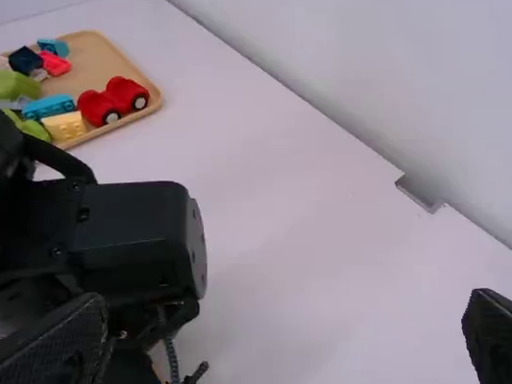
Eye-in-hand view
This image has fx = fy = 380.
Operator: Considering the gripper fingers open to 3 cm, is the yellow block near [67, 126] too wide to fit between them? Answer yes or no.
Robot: yes
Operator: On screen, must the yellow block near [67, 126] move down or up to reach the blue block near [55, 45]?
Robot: up
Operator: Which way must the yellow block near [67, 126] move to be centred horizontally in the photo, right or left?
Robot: right
